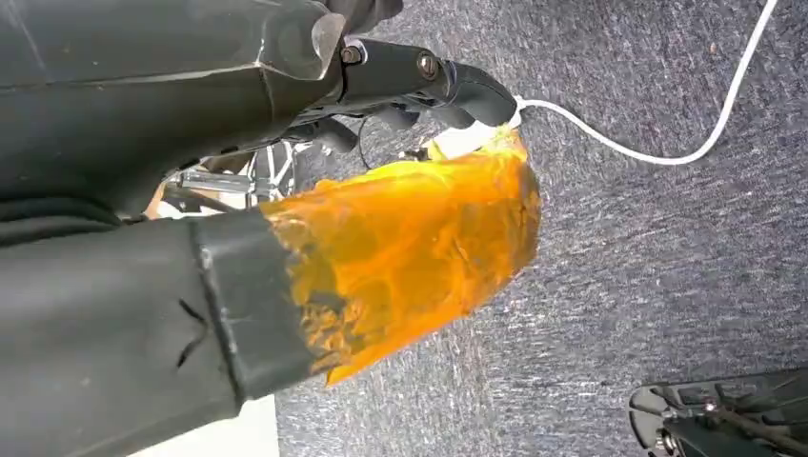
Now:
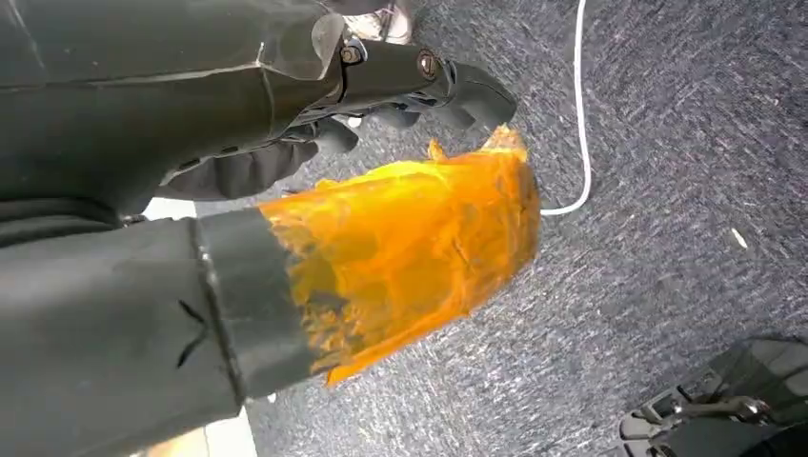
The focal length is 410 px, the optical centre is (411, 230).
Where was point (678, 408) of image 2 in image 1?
[710, 406]
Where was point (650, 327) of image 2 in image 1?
[710, 316]
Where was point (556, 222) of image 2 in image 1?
[650, 172]
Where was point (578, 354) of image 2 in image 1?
[616, 315]
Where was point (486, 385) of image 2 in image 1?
[505, 311]
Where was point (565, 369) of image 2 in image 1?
[595, 324]
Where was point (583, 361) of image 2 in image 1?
[618, 323]
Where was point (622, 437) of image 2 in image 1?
[630, 404]
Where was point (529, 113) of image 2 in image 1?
[671, 27]
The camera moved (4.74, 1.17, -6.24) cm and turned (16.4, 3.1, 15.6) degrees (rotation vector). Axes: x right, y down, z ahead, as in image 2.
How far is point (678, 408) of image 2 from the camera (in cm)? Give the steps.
Same point in image 1: (710, 406)
Lens distortion: small
Corrected for the turn = (710, 406) rotated by (-16.4, -3.1, -15.6) degrees = (774, 453)
Shift in x = 774 - 678 = 96 px
Pixels from centre = 774 - 411 = 363 px
Depth = (focal length * move right - pixels from centre * move ahead) / shift = (410 * 4.74 - 363 * (-6.24)) / 96 = (1943.4 - (-2265.12)) / 96 = 4208.52 / 96 = 43.8 cm
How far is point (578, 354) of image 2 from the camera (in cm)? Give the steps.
Same point in image 1: (616, 315)
Lens distortion: small
Corrected for the turn = (616, 315) rotated by (-16.4, -3.1, -15.6) degrees = (637, 381)
Shift in x = 637 - 578 = 59 px
Pixels from centre = 637 - 411 = 226 px
Depth = (focal length * move right - pixels from centre * move ahead) / shift = (410 * 4.74 - 226 * (-6.24)) / 59 = (1943.4 - (-1410.24)) / 59 = 3353.64 / 59 = 56.8 cm
